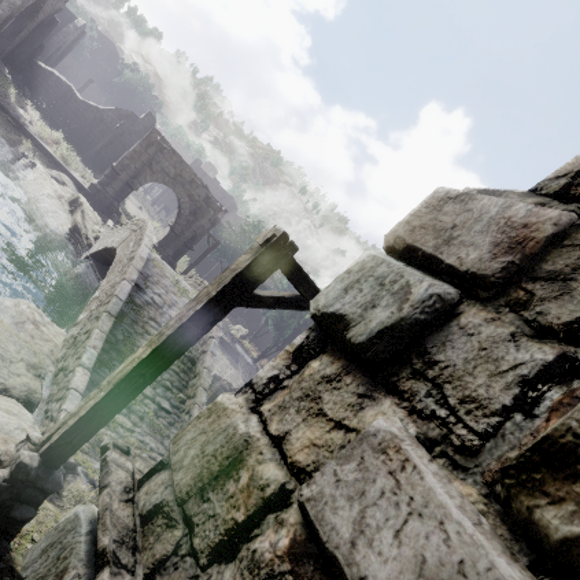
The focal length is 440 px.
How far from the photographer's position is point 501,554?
1399mm

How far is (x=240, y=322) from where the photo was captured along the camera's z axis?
51.8 meters

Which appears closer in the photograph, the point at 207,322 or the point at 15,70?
the point at 207,322

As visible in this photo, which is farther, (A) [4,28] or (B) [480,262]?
(A) [4,28]

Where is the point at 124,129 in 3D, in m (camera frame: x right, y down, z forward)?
(-14.61, -14.04, 36.83)

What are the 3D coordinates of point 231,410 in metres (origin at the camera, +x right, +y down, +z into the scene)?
(-0.36, 0.72, 2.59)

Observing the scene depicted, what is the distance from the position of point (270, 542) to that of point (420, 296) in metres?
1.34

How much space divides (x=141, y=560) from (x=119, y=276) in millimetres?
11985

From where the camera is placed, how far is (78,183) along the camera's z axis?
26.4m

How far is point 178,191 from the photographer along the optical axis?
2948 cm

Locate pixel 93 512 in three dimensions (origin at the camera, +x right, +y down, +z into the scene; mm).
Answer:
(-1290, 1457, 2729)

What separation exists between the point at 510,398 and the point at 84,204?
24.8 meters

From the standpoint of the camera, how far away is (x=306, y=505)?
184cm

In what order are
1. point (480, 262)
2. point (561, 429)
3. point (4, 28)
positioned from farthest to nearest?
point (4, 28) > point (480, 262) > point (561, 429)

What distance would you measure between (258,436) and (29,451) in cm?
339

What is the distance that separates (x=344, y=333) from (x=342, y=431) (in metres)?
0.54

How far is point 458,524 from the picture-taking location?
1.49m

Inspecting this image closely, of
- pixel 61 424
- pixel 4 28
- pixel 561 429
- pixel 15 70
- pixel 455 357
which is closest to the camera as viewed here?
pixel 561 429

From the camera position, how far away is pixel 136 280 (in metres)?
13.7

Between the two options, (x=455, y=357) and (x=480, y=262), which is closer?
(x=455, y=357)

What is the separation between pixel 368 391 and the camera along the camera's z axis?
2.16m

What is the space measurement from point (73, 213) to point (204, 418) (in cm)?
2370

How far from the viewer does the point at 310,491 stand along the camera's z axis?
187cm
